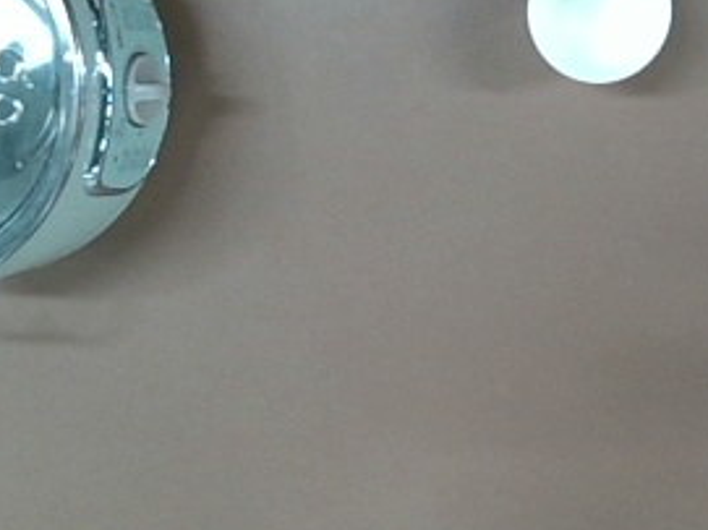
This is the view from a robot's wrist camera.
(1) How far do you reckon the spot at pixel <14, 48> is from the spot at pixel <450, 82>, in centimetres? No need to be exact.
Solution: About 26 centimetres
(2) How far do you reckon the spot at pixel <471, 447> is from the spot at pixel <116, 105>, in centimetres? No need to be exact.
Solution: About 31 centimetres
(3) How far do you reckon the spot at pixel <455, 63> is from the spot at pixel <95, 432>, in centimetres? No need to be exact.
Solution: About 35 centimetres
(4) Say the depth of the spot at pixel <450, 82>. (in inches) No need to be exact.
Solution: About 25 inches
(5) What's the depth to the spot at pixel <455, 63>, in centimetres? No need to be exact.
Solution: About 63 centimetres
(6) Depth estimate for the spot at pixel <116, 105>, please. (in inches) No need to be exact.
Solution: About 22 inches
